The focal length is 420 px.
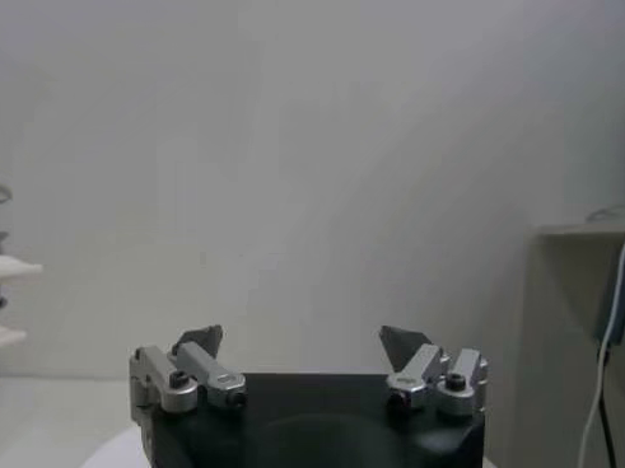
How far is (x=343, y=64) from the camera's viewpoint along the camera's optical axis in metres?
0.696

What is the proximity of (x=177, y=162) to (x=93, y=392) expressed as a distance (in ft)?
1.200

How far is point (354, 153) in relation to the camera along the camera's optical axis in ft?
2.300

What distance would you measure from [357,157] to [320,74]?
149 mm

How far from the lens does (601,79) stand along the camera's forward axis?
775 mm

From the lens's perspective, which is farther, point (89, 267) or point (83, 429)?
point (89, 267)

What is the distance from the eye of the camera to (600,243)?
0.764 meters

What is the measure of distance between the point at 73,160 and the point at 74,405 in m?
0.362

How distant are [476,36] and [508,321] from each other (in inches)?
19.60

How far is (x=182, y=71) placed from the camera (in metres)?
0.655

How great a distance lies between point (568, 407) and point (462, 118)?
547 mm

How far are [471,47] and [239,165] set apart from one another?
449 mm

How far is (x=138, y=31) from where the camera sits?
0.645m

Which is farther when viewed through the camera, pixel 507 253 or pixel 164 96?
pixel 507 253

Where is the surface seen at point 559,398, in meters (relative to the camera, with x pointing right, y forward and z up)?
(0.438, 0.768, -0.294)

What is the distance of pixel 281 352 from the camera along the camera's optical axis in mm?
680

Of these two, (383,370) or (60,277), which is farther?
(383,370)

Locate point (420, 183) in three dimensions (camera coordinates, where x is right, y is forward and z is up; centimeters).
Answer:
(18.2, 72.2, 8.5)

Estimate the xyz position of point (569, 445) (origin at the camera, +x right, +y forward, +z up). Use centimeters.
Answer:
(45.8, 77.1, -37.9)

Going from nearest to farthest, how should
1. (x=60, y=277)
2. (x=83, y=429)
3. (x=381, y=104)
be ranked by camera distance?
(x=83, y=429) → (x=60, y=277) → (x=381, y=104)

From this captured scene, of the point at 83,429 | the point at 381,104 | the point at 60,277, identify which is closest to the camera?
the point at 83,429

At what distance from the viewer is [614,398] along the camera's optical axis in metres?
0.740

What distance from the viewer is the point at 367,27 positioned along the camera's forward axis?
2.303ft
